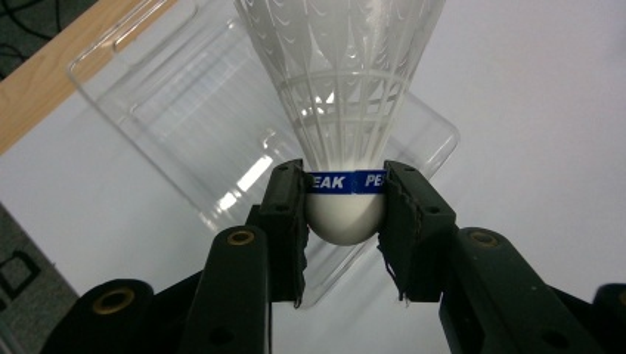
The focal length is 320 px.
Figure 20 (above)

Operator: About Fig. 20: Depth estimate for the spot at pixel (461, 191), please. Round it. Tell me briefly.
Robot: The depth of the spot at pixel (461, 191) is 28 cm.
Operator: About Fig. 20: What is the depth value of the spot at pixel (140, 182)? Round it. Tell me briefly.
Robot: The spot at pixel (140, 182) sits 30 cm from the camera.
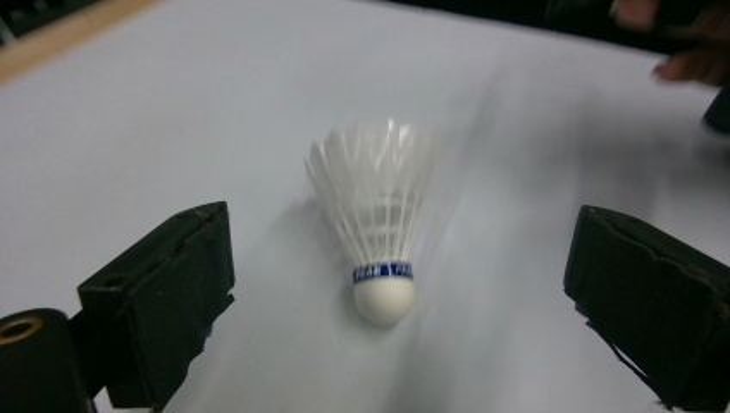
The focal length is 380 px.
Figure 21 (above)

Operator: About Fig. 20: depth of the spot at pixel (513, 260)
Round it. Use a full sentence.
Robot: The distance from the camera to the spot at pixel (513, 260) comes out to 6 cm.
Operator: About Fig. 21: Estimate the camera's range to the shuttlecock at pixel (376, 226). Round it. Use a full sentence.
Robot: Judging by eye, the shuttlecock at pixel (376, 226) is 16 cm from the camera.
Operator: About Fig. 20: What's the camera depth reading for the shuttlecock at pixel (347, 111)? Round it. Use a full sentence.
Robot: The picture puts the shuttlecock at pixel (347, 111) at a depth of 9 cm.
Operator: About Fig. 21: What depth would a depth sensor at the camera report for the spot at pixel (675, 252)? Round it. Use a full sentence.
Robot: The camera sees the spot at pixel (675, 252) at a depth of 7 cm.
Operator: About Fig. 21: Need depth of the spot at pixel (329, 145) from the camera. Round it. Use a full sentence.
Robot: In camera coordinates, the spot at pixel (329, 145) has a depth of 17 cm.
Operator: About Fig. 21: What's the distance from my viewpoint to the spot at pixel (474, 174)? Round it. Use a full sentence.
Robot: The spot at pixel (474, 174) has a depth from the camera of 23 cm.
